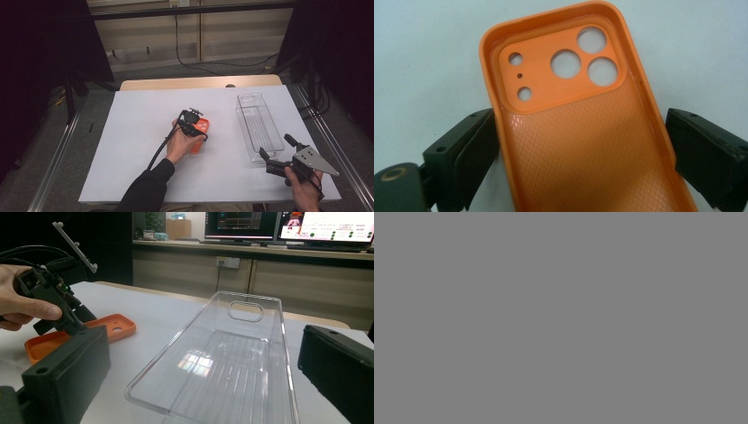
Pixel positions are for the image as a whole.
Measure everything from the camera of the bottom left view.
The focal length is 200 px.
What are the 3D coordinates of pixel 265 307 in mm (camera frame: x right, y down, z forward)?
(124, -16, 310)

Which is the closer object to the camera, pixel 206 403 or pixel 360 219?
pixel 206 403

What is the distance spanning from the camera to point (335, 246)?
4.749ft

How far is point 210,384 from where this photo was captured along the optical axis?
230mm

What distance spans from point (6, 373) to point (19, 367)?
0.014 meters

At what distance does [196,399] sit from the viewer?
209mm

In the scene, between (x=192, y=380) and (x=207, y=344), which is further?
(x=207, y=344)

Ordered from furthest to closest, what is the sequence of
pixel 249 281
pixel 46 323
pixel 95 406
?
pixel 249 281, pixel 46 323, pixel 95 406

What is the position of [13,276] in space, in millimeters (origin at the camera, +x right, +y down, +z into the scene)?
(-218, -52, 244)

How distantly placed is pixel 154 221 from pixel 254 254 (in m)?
2.550

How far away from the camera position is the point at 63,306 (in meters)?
0.252

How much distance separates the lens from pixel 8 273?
0.241 meters

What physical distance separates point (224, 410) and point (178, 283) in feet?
5.107

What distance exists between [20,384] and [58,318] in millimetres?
85

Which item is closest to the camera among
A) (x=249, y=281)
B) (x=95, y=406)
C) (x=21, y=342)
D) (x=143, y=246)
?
(x=95, y=406)

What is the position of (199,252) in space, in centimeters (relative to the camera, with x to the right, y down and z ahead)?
(7.6, -39.3, 116.8)

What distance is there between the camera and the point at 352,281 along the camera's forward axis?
1.255 m

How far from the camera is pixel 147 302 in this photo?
0.483 metres

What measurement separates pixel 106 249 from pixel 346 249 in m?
1.715

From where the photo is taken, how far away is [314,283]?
1340mm

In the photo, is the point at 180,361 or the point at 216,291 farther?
the point at 216,291

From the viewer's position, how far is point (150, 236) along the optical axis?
6.826 feet

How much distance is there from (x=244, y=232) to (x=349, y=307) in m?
0.977
